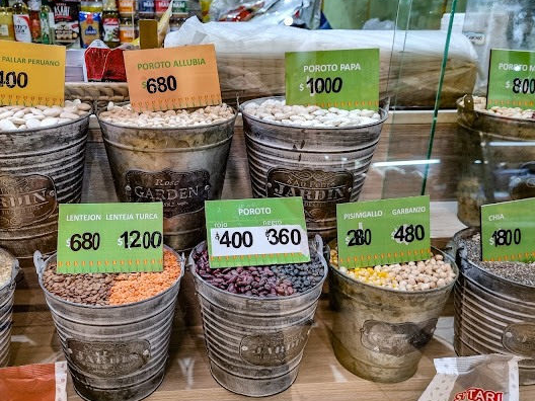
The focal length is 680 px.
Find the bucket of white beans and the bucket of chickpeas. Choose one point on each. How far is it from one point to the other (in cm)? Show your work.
Bucket of white beans: at (16, 166), depth ≈ 98.7 cm
Bucket of chickpeas: at (387, 313), depth ≈ 96.2 cm
Offset across the image ≈ 57.2 cm
Depth offset = 98.7 - 96.2 = 2.5 cm
Distance = √(offset across the image² + depth offset²) = √(57.2² + 2.5²) = 57.3 cm
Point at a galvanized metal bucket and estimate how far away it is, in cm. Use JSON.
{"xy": [113, 343], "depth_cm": 91.9}
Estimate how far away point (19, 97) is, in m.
1.05
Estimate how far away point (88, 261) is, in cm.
97.3
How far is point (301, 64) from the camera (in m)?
1.08
